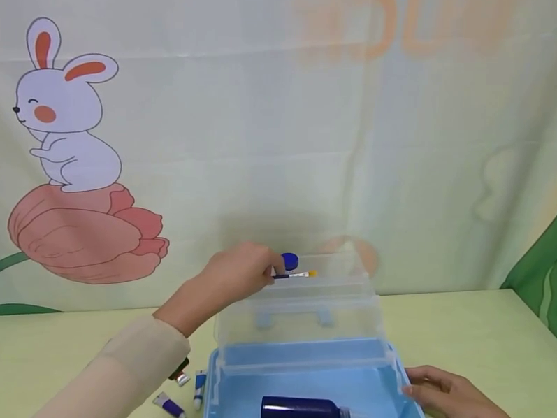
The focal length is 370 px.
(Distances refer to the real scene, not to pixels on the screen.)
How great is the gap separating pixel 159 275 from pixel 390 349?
39.8 cm

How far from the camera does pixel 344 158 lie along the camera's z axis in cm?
56.3

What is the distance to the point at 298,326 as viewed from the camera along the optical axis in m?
0.681

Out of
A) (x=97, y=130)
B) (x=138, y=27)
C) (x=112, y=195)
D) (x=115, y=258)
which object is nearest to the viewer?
(x=138, y=27)

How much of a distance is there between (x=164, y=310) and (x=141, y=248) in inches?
10.05

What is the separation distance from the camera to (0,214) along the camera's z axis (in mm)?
546

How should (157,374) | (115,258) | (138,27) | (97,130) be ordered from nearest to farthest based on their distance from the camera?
(157,374) → (138,27) → (97,130) → (115,258)

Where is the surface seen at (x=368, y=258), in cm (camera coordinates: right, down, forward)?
(16.4, 10.2, 69.2)

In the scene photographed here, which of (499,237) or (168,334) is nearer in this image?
(168,334)

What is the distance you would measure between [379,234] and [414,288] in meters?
0.170

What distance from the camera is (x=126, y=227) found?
0.587 m

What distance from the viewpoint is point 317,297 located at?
69.3cm

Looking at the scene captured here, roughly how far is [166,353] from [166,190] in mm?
273

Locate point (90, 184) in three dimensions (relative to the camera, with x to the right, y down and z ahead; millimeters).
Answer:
(-269, -40, 528)

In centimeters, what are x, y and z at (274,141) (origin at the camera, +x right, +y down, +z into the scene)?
(-0.6, -10.5, 52.5)

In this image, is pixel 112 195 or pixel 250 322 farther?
pixel 250 322

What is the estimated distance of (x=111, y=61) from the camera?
43.8 cm

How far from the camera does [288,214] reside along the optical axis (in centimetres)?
61.1

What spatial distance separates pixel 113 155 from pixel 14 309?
0.427 metres

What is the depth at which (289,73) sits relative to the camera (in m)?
0.473

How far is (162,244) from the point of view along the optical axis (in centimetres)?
61.8

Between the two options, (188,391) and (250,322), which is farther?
(250,322)

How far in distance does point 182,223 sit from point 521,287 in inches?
25.68
